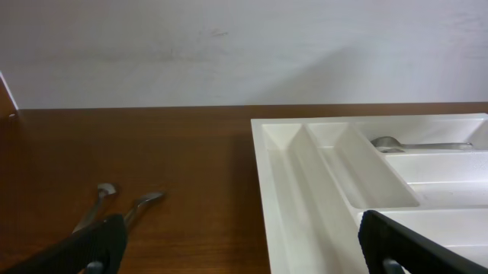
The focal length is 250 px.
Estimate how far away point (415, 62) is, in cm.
58.2
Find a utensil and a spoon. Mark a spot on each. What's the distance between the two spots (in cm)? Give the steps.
Utensil: pixel (107, 189), depth: about 35.2 cm
Spoon: pixel (383, 141), depth: about 43.9 cm
Offset in the image plane: about 44.9 cm
Depth offset = 43.9 - 35.2 = 8.7 cm
Total distance = sqrt(offset in the image plane^2 + depth offset^2) = sqrt(44.9^2 + 8.7^2) = 45.7 cm
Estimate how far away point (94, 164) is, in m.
0.413
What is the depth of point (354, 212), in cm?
25.5
